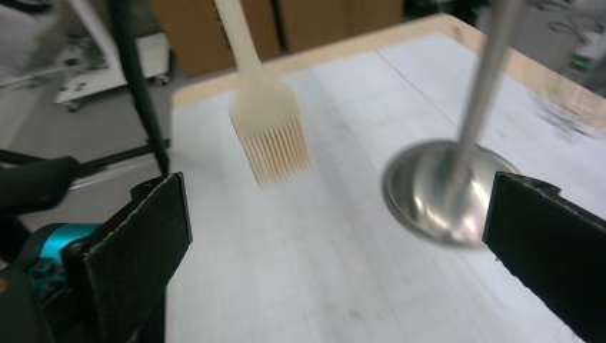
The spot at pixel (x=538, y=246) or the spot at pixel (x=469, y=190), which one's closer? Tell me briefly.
The spot at pixel (x=538, y=246).
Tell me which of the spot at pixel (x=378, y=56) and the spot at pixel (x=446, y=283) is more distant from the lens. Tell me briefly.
The spot at pixel (x=378, y=56), by depth.
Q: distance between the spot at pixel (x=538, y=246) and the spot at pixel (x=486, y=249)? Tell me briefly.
Somewhere around 0.244 m.
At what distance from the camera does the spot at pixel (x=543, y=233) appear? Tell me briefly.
It's about 0.071 m away.
